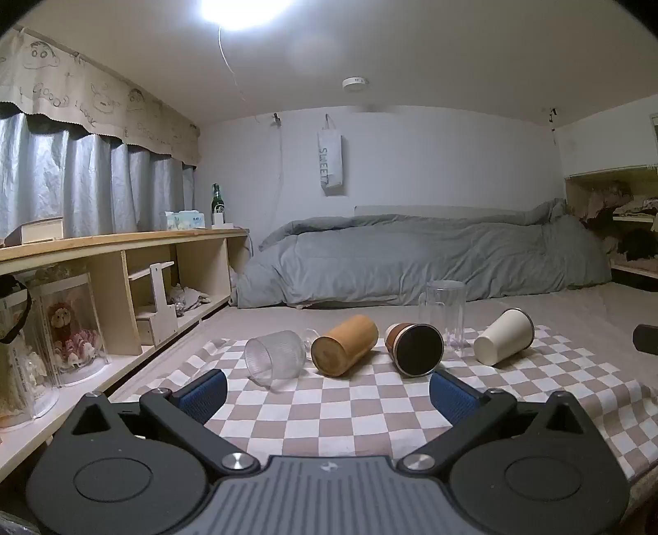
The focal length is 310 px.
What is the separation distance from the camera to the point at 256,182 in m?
1.533

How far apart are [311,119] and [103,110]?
1.068 meters

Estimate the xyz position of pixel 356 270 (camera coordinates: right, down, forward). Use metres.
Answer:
(0.113, -0.119, 1.214)

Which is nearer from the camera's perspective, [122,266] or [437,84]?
[122,266]

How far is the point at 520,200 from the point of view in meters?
1.494

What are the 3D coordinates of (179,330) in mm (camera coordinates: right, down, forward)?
(-439, 87, 832)

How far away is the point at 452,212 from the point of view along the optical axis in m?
1.507

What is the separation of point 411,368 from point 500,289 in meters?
0.963

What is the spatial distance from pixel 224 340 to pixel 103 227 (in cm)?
62.8

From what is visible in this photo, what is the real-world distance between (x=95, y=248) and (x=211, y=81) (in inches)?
38.46

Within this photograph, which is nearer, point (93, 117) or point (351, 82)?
point (93, 117)

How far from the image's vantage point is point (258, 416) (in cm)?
37.8

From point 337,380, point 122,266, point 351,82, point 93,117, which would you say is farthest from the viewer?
point 351,82

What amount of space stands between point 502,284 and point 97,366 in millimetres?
1447

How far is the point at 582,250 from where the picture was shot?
117.2 centimetres

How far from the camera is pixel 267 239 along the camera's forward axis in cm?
145.3

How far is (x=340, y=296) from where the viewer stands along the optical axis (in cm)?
118.8

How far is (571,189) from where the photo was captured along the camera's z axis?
4.677 ft

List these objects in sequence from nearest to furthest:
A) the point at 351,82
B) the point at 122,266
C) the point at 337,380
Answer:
1. the point at 337,380
2. the point at 122,266
3. the point at 351,82

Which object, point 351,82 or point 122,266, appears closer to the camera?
point 122,266

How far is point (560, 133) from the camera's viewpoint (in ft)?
4.360

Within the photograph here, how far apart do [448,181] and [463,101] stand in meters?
0.480

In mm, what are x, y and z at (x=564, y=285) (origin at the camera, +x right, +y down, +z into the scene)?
(1126, -71, 1141)
